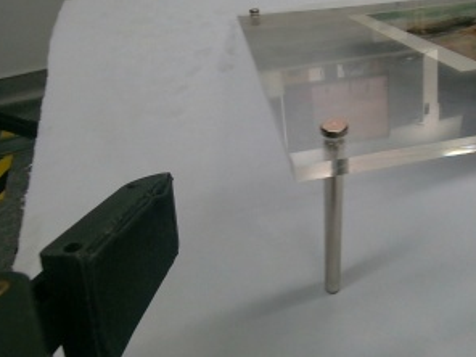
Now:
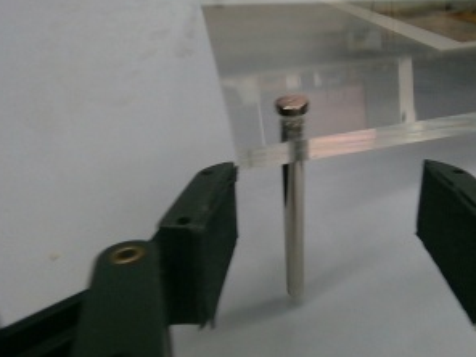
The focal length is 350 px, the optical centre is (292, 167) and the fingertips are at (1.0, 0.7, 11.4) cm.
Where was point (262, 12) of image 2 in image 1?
[296, 27]
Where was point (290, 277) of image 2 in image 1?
[328, 274]
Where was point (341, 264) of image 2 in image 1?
[375, 255]
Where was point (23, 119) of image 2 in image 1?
[92, 132]
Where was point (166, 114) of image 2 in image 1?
[213, 123]
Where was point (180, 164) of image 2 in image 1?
[227, 168]
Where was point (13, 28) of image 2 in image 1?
[80, 53]
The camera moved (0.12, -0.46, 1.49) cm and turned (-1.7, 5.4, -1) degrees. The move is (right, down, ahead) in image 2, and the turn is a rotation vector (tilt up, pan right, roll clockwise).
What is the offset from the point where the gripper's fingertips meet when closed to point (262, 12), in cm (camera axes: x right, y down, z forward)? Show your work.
Same point in image 1: (296, 27)
Lens distortion: small
Corrected for the turn = (296, 27) rotated by (1.7, -5.4, 1) degrees = (265, 14)
Parallax in x = 265 - 262 = 3 px, too small to triangulate
Estimated depth ≈ 26.8 cm
Right of the camera = (x - centre x) * depth / focal length = (262 - 292) * 26.8 / 350 = -2.3 cm
Down from the camera = (y - centre y) * depth / focal length = (12 - 167) * 26.8 / 350 = -11.9 cm
Offset = (right, down, depth) - fingertips = (-2.3, -11.9, 26.8) - (1.0, 0.7, 11.4) = (-3.3, -12.6, 15.4) cm
Between the fingers? no
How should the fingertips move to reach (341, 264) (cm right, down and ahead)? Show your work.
Same point in image 1: (375, 255)
Lens distortion: small
Corrected for the turn = (375, 255) rotated by (1.7, -5.4, 1) degrees = (339, 244)
Parallax in y = 244 - 264 = -20 px
Pixels from centre = 244 - 167 = 77 px
Depth = (focal length * move down - pixels from centre * move ahead) / parallax = (350 * (-0.46) - 77 * 1.49) / (-20) = (-161 - 114.73) / (-20) = -275.73 / (-20) = 13.8 cm
Right of the camera = (x - centre x) * depth / focal length = (341 - 292) * 13.8 / 350 = 1.9 cm
Down from the camera = (y - centre y) * depth / focal length = (264 - 167) * 13.8 / 350 = 3.8 cm
Offset = (right, down, depth) - fingertips = (1.9, 3.8, 13.8) - (1.0, 0.7, 11.4) = (0.9, 3.1, 2.4) cm
Between the fingers? no
